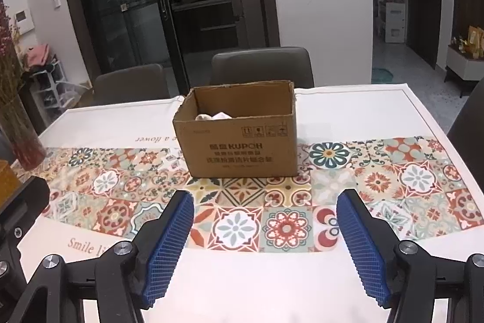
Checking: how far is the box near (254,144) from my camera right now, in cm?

I'd estimate 49.9 cm.

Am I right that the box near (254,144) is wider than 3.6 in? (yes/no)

yes

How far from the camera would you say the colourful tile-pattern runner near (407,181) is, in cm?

I'd say 48.4 cm.

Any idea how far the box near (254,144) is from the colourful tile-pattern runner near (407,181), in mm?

About 319 mm, straight-line.

